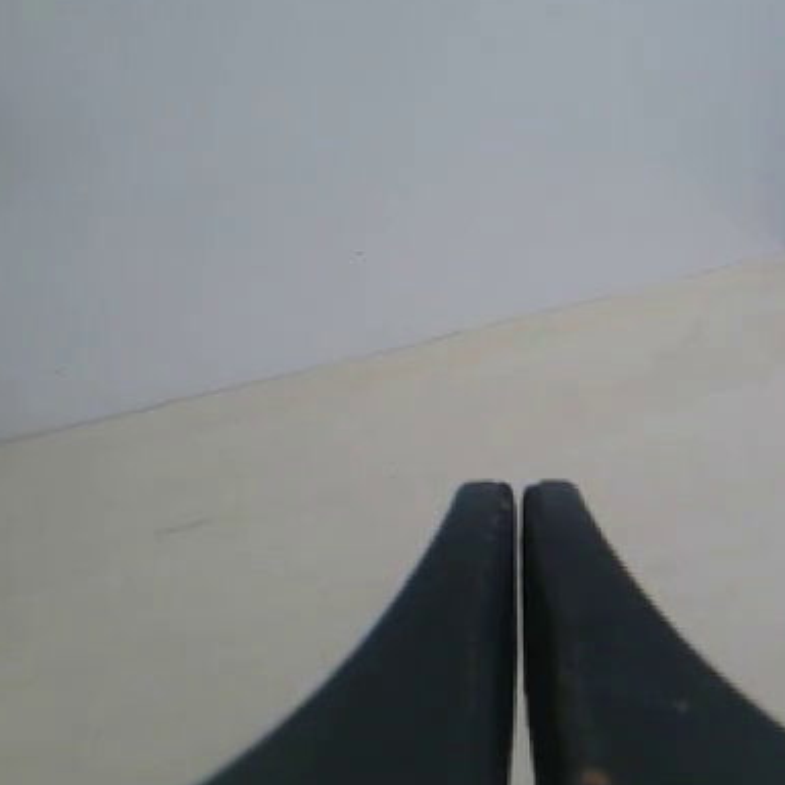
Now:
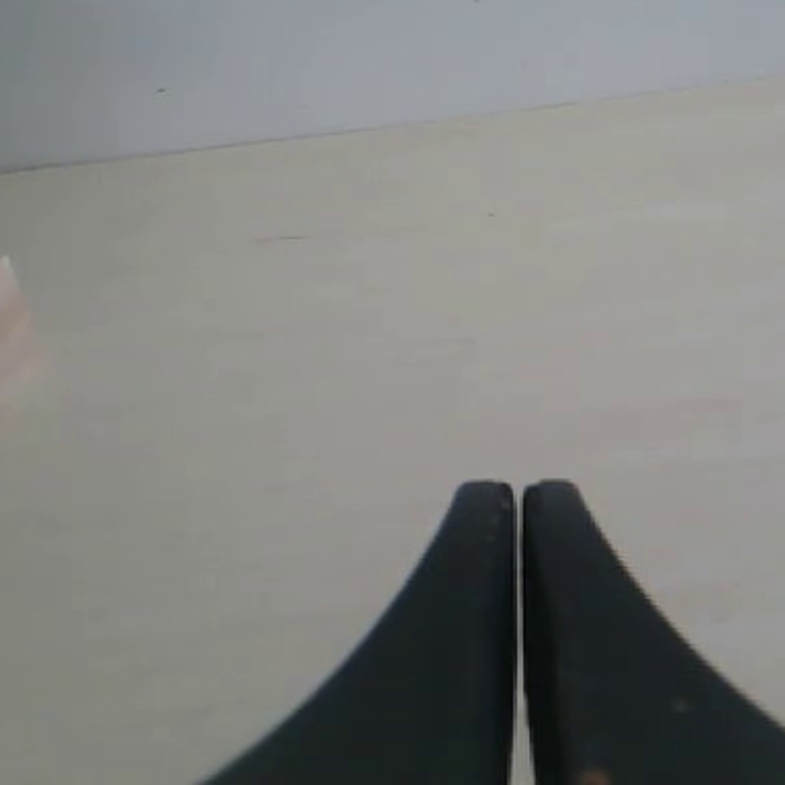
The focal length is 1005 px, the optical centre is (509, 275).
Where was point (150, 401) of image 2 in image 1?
[69, 744]
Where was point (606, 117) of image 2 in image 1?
[495, 347]
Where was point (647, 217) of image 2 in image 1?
[539, 466]
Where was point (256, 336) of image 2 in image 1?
[171, 650]
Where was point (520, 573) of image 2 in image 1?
on the gripper
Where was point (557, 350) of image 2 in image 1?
hidden
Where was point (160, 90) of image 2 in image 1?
[59, 370]
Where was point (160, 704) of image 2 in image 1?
out of view
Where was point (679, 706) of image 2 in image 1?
on the gripper
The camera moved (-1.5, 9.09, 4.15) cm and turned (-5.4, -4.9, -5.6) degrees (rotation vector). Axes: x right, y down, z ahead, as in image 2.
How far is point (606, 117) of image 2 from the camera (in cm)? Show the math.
Match in image 1: (495, 347)
Lens distortion: small
With the camera's turn undone = (495, 347) rotated by (5.4, 4.9, 5.6) degrees = (579, 255)
Disparity in y = 255 - 117 = 138 px
Pixels from centre = 255 - 275 = -20 px
Depth = (focal length * move down - pixels from centre * move ahead) / disparity = (1005 * 9.09 - (-20) * 4.15) / 138 = (9135.45 - (-83)) / 138 = 9218.45 / 138 = 66.8 cm
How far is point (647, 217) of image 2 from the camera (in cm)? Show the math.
Match in image 1: (539, 466)
Lens distortion: small
With the camera's turn undone = (539, 466) rotated by (5.4, 4.9, 5.6) degrees = (610, 376)
Disparity in y = 376 - 217 = 159 px
Pixels from centre = 376 - 275 = 101 px
Depth = (focal length * move down - pixels from centre * move ahead) / disparity = (1005 * 9.09 - 101 * 4.15) / 159 = (9135.45 - 419.15) / 159 = 8716.3 / 159 = 54.8 cm
